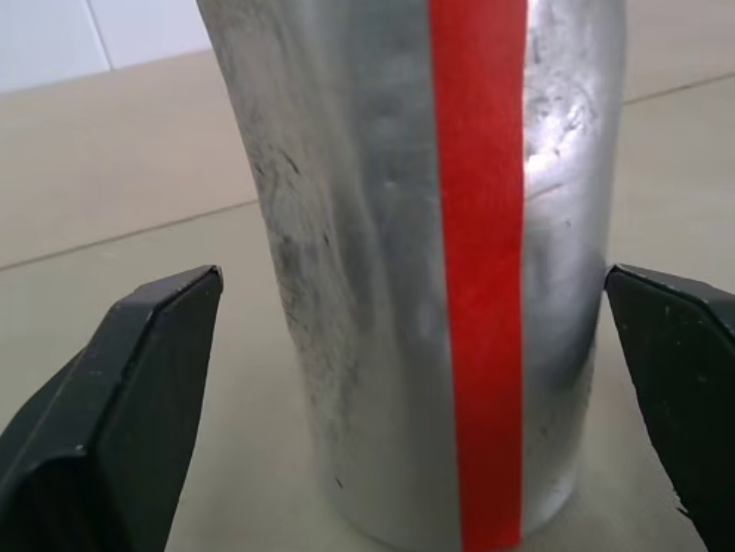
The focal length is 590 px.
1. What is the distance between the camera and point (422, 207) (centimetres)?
6.9 cm
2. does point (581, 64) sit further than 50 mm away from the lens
yes
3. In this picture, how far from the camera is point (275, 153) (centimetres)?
7.6 cm
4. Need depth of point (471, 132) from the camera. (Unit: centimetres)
6.5 cm
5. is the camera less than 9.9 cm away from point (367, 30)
yes
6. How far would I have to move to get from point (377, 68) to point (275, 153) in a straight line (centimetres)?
2.0 cm
